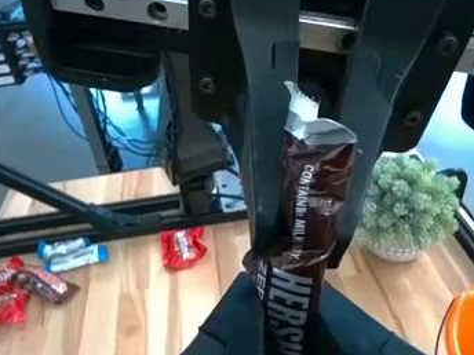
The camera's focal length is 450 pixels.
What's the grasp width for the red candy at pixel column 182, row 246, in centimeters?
6.2

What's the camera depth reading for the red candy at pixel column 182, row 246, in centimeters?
67.1

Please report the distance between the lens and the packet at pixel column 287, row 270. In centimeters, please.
8.5

